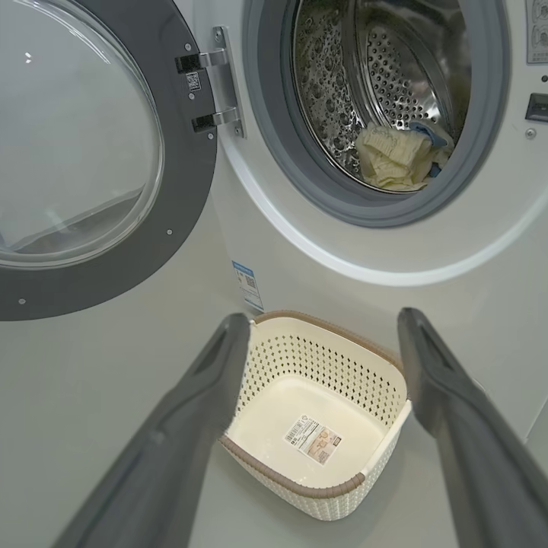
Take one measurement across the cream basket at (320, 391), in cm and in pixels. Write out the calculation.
True size ≈ 23.9 cm
Edge pixels: (275, 493), (347, 331)
Apparent size = √((347 - 275)² + (493 - 331)²) = 177 px
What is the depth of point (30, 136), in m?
0.38
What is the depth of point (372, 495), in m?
0.51
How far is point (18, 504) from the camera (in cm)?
54.1
